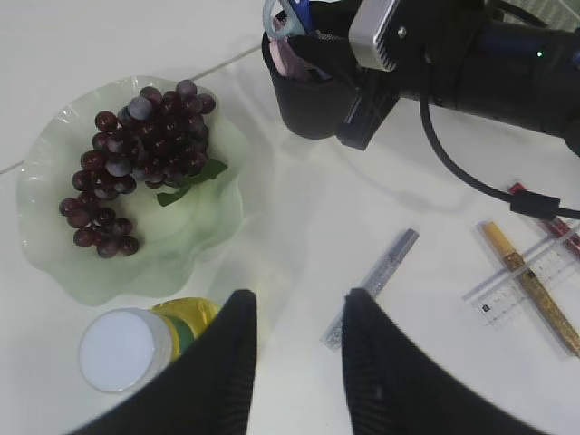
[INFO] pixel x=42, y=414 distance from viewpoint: 40.7 cm.
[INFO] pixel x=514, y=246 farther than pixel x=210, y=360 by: 32.3 cm.
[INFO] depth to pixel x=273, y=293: 41.7 cm.
